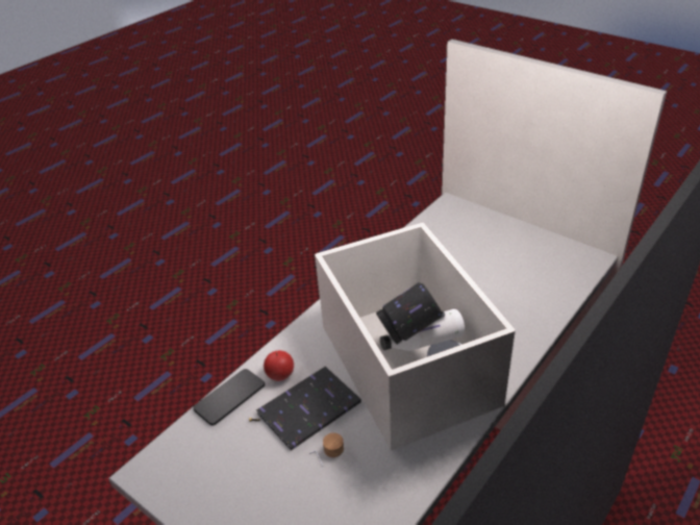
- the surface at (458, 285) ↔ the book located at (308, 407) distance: 0.40 metres.
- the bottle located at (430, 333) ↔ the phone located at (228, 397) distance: 0.45 metres.
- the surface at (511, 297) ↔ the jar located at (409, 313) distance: 0.46 metres.
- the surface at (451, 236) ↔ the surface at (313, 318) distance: 0.47 metres.
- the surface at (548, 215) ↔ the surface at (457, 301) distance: 0.52 metres.
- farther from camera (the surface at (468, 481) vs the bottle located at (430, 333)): The bottle located at (430, 333).
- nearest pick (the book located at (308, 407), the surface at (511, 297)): The book located at (308, 407).
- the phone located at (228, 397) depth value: 1.46 metres.
